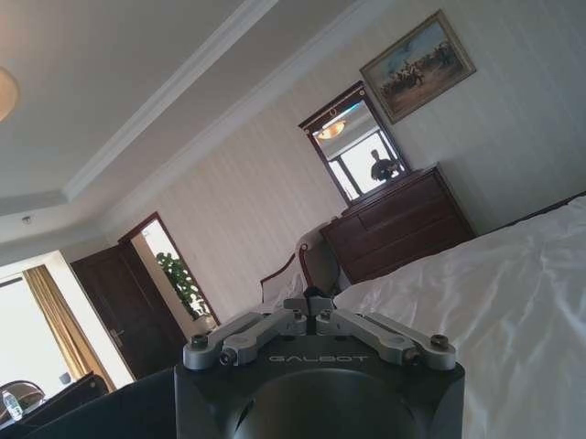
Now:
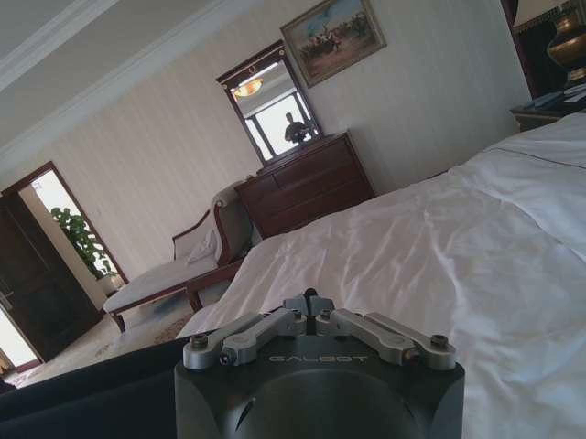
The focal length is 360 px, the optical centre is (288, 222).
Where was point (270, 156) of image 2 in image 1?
[356, 196]
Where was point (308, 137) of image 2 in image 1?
[395, 174]
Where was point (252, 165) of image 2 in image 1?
[337, 206]
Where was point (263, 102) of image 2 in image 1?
[347, 143]
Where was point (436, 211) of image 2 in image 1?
[557, 256]
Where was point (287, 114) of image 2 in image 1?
[373, 152]
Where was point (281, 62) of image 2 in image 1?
[362, 102]
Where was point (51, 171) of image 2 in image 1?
[156, 220]
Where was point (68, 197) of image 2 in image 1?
[169, 243]
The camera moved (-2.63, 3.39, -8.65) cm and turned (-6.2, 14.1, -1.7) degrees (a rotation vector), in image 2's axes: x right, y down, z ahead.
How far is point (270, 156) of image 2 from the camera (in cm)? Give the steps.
In image 1: (356, 196)
Lens distortion: small
Corrected for the turn = (356, 196) rotated by (6.2, -14.1, 1.7) degrees = (268, 158)
Parallax in x = 268 − 270 = -2 px, too small to triangulate
Estimated depth ≈ 366.8 cm
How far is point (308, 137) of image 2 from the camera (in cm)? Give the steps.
In image 1: (395, 174)
Lens distortion: small
Corrected for the turn = (395, 174) rotated by (6.2, -14.1, 1.7) degrees = (306, 138)
Parallax in x = 306 − 308 = -2 px, too small to triangulate
Estimated depth ≈ 355.0 cm
